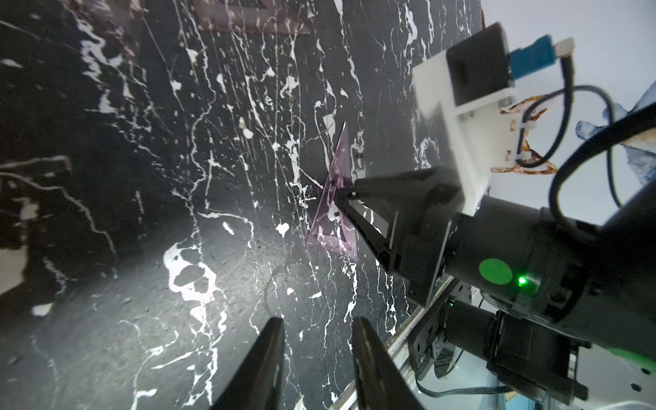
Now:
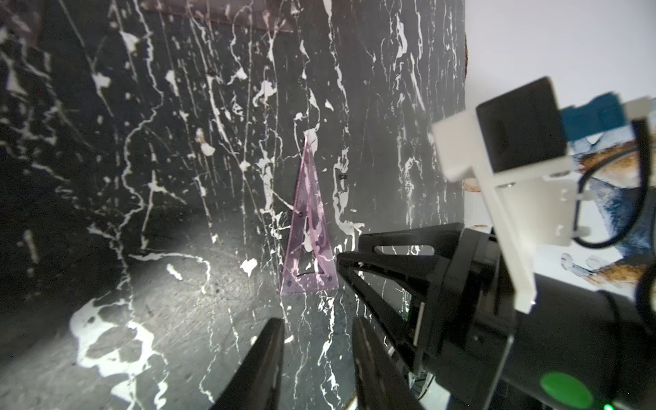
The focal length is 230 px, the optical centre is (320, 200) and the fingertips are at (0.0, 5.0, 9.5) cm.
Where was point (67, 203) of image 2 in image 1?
[159, 173]
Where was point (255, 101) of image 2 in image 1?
[282, 94]
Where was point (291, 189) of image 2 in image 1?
[314, 166]
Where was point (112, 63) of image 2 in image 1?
[182, 72]
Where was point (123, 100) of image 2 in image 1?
[189, 98]
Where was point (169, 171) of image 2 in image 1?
[222, 151]
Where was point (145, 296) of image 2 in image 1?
[209, 244]
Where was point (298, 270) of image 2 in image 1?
[323, 235]
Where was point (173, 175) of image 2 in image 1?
[224, 153]
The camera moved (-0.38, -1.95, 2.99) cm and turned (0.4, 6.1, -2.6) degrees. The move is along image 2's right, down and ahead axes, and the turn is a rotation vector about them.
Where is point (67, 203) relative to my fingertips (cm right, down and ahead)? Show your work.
Same point in image 1: (159, 173)
Lens distortion: small
With the camera's turn undone = (159, 173) rotated by (-0.4, -6.1, 2.6) degrees = (121, 164)
Parallax in x = 121 - 67 = 54 px
Pixels from centre = 121 - 320 = -199 px
Depth = (focal length · move right - pixels from centre · move ahead) / parallax = (230 · (-0.38) - (-199) · 2.99) / 54 = (-87.4 - (-595.01)) / 54 = 507.61 / 54 = 9.4 cm
Right of the camera = (x - centre x) · depth / focal length = (67 - 320) · 9.4 / 230 = -10.3 cm
Down from the camera = (y - centre y) · depth / focal length = (203 - 200) · 9.4 / 230 = 0.1 cm
Offset = (right, down, depth) - fingertips = (-10.3, 0.1, 9.4) - (0.0, 5.0, 9.5) = (-10.3, -4.9, -0.1) cm
Is that point where the fingertips would close? no
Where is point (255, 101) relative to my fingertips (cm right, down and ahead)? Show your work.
Same point in image 1: (282, 94)
Lens distortion: small, but non-square pixels can throw off triangulation
Depth ≈ 14.7 cm
Right of the camera ≈ -4.2 cm
Down from the camera ≈ -5.9 cm
Offset = (right, down, depth) - fingertips = (-4.2, -5.9, 14.7) - (0.0, 5.0, 9.5) = (-4.2, -10.9, 5.2) cm
Is that point where the fingertips would close? no
